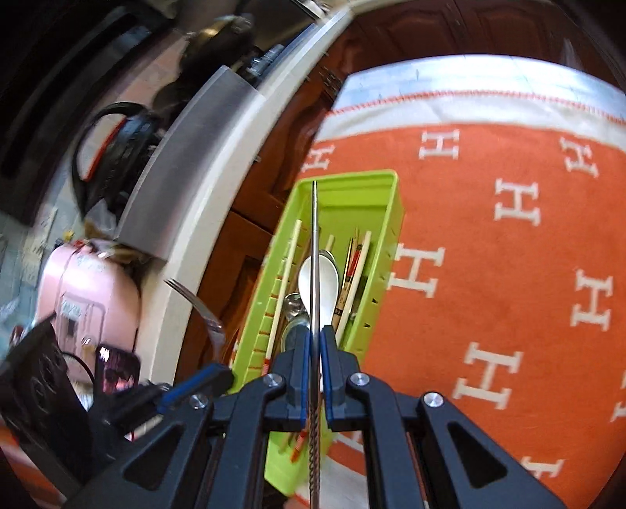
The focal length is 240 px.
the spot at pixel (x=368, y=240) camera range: 209 millimeters
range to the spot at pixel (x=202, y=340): 327 millimeters
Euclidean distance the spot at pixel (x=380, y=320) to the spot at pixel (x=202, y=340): 268 millimeters
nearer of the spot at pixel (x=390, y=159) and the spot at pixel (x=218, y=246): the spot at pixel (x=390, y=159)
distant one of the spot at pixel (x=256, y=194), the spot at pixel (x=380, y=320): the spot at pixel (x=256, y=194)
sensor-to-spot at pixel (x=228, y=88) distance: 313 millimeters
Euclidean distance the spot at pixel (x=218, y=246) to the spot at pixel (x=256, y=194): 106 millimeters
